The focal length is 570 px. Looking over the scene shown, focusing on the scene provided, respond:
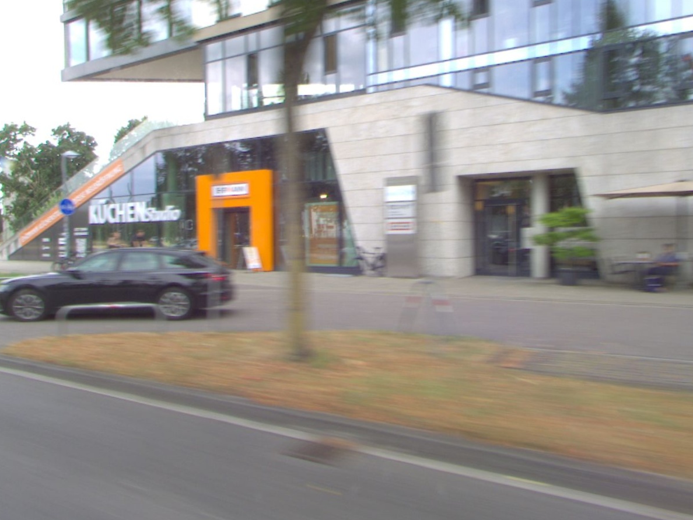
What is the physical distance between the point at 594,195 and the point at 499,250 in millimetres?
8819

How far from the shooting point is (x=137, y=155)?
28796 mm

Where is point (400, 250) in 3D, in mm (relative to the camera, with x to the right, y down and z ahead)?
(1891, -312, 19822)

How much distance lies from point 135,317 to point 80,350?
14.8 ft

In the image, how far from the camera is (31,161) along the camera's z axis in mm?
75240

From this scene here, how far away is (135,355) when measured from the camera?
7421mm

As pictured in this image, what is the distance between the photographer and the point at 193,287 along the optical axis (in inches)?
464

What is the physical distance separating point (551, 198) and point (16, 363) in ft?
54.7

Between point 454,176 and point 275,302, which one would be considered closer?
point 275,302

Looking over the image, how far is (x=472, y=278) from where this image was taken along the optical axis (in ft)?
64.7

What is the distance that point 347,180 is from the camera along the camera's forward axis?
2179 cm

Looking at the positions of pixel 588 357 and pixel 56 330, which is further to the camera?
pixel 56 330

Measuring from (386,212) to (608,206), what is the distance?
7.18 metres

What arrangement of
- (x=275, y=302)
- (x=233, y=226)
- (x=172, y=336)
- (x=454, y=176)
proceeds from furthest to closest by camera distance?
(x=233, y=226) → (x=454, y=176) → (x=275, y=302) → (x=172, y=336)

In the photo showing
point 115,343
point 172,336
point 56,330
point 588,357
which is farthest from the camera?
point 56,330

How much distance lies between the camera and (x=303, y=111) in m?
6.72

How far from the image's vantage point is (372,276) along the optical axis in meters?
21.0

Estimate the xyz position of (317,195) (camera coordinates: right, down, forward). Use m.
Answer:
(-1.87, -4.03, 37.30)

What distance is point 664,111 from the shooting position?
15891mm

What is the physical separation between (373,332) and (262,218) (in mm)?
14879

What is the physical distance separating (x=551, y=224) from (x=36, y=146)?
75793mm

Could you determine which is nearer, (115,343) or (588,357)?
(588,357)

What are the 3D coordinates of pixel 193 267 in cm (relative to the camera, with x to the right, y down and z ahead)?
(-315, 14, 1191)
